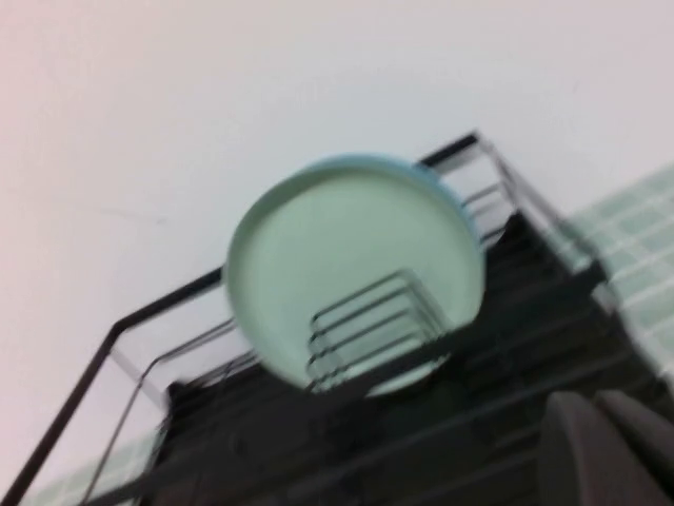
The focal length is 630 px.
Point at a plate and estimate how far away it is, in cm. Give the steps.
Pixel: (348, 254)
Endpoints: (235, 317), (465, 209)
Span in pixels = √((465 − 235)² + (317 − 209)²) = 254 px
Actual span ≈ 19.2 cm
Distance = focal length × actual span ÷ span in pixels = 630 × 19.2 ÷ 254 = 47.6 cm
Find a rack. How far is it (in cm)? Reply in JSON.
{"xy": [317, 444], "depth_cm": 47.6}
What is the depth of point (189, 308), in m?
0.650
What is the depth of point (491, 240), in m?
0.572
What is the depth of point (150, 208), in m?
0.576
